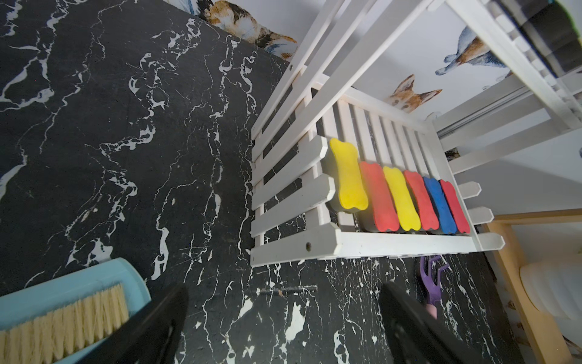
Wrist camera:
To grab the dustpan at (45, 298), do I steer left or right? left
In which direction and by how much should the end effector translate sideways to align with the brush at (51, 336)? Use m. 0.193 m to the left
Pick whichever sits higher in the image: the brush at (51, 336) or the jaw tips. the jaw tips
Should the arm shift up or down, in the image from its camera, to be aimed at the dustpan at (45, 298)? down
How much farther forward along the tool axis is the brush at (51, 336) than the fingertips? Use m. 0.032 m
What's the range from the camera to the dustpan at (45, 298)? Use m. 0.178 m
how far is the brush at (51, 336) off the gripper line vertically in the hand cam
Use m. 0.099 m down
